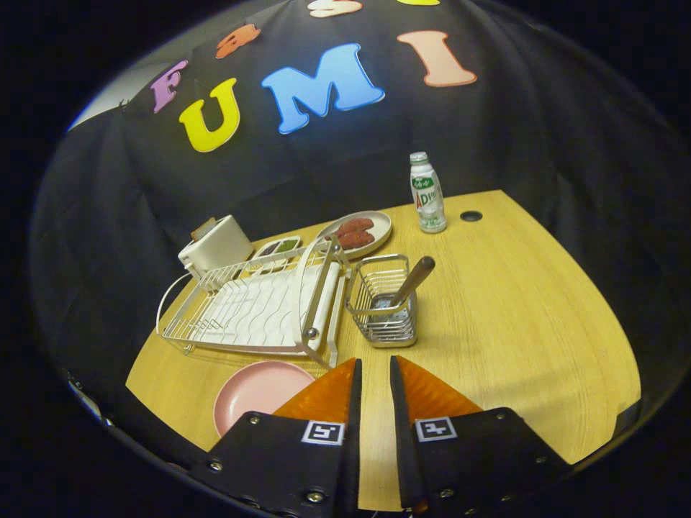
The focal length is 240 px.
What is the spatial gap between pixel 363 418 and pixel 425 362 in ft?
0.347

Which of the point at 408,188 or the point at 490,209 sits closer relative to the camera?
the point at 490,209

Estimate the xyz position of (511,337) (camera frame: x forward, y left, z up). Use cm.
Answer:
(21.8, -19.8, -10.9)

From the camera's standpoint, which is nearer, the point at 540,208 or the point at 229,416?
the point at 229,416

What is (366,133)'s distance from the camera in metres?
0.578

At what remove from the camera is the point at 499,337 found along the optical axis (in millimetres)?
226

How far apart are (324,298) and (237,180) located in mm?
625

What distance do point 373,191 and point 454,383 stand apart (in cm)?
62.5

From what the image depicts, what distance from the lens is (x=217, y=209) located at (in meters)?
0.817

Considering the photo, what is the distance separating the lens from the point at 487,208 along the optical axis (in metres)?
0.512

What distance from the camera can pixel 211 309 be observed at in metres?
0.526

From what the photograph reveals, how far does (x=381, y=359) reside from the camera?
0.888ft

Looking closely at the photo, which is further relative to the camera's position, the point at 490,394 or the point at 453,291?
the point at 453,291

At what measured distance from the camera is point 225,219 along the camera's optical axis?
66.3 centimetres

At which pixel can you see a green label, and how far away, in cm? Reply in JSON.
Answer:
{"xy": [423, 181], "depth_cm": 42.0}

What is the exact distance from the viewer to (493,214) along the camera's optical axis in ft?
1.569

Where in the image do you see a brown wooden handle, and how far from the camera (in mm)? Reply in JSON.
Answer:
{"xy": [414, 279], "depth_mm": 188}

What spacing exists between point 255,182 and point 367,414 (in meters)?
0.794

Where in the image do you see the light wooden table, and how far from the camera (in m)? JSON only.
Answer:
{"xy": [518, 337], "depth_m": 0.212}

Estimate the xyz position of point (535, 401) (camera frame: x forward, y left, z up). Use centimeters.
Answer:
(13.4, -18.7, -16.6)
